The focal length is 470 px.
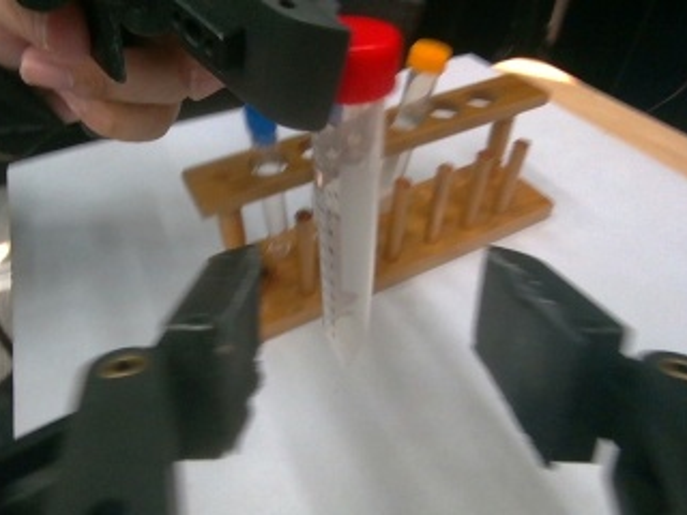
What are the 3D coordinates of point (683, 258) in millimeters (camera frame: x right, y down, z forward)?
(230, 1, 324)

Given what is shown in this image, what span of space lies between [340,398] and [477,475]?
7.5 centimetres

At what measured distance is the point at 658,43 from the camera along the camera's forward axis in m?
1.250

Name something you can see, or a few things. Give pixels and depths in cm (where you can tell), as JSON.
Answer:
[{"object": "blue cap", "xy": [260, 125]}, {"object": "orange cap", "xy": [428, 56], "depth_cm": 25.4}, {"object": "wooden rack", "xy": [417, 254], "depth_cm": 30.3}]

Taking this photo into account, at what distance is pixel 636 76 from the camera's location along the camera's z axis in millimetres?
1318

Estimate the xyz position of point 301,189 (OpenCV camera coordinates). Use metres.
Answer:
(-0.034, -0.054, 0.370)

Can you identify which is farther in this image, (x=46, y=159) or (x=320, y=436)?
(x=46, y=159)

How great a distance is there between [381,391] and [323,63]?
20.0 cm

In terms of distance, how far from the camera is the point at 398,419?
0.785ft

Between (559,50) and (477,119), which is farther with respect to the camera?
(559,50)

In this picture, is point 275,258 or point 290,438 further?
point 275,258

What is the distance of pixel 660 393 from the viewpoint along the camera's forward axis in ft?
0.202

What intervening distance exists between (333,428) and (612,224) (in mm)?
256

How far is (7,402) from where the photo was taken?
0.972 feet

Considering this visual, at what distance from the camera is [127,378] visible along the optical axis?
0.066 meters

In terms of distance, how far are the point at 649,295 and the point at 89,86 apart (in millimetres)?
325

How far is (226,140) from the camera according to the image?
1.403 feet

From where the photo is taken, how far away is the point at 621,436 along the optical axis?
2.69 inches
